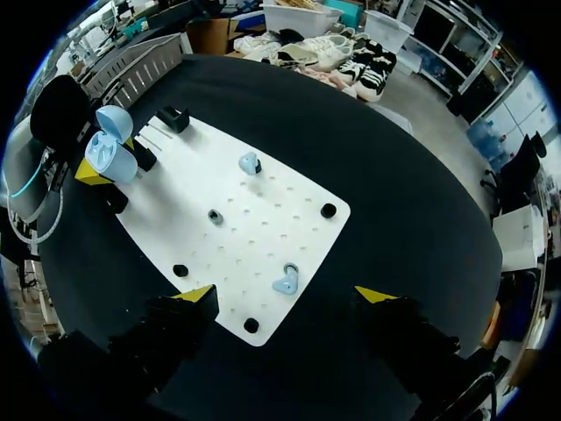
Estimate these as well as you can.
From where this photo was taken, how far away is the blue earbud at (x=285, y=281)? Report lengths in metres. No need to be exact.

0.12

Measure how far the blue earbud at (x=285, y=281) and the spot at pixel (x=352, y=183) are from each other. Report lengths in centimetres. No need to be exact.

12

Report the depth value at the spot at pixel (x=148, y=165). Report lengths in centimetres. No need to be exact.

16

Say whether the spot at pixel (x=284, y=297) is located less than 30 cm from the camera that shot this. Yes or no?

yes

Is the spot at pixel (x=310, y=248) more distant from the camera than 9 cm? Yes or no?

yes

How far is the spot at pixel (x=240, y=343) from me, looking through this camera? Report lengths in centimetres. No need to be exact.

14

